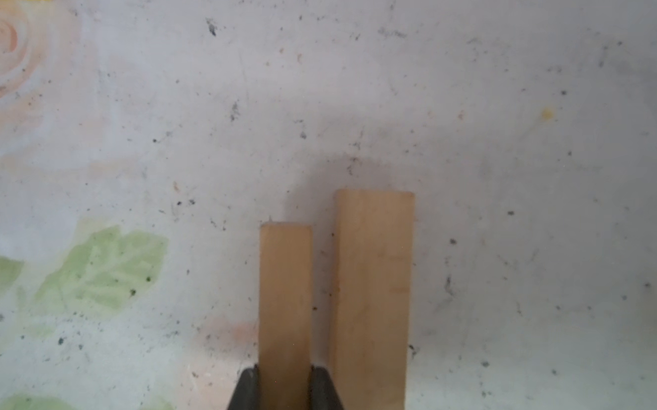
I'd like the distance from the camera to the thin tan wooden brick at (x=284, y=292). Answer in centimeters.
8.9 centimeters
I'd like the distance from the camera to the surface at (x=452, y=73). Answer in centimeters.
12.9 centimeters
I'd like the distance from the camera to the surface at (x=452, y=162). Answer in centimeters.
13.0 centimeters
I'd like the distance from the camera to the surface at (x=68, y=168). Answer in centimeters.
11.5 centimeters
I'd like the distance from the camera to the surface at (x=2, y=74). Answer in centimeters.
11.2 centimeters
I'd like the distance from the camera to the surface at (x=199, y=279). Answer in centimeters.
12.2 centimeters
